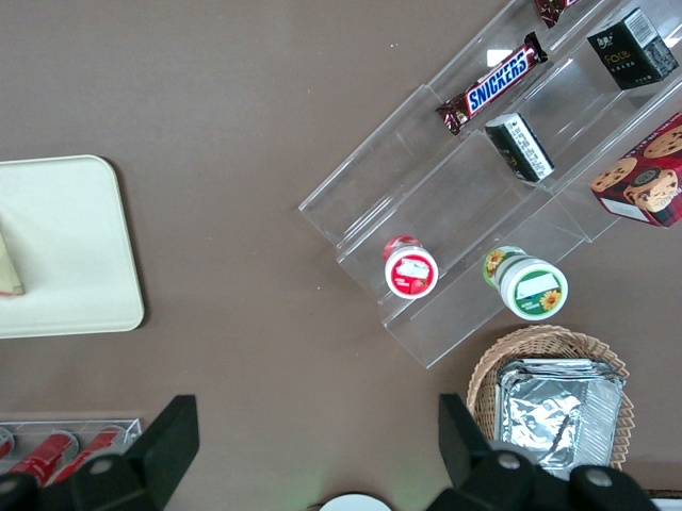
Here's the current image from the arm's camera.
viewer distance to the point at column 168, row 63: 55 centimetres.
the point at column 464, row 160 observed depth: 57 centimetres.
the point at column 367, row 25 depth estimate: 53 centimetres.
